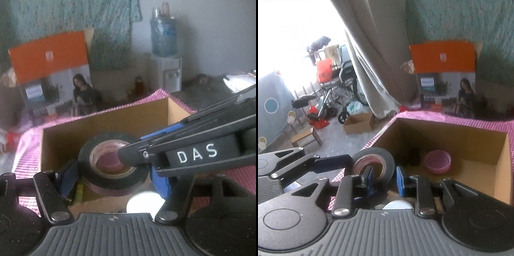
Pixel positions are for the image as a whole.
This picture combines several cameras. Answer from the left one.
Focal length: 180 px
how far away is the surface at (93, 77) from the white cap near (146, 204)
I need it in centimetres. 151.7
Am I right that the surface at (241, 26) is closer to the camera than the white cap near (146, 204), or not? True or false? false
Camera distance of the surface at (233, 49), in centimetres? 180.4
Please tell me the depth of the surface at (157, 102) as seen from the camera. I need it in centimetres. 40.3
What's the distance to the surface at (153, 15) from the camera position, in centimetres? 136.0
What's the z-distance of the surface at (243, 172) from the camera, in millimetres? 326
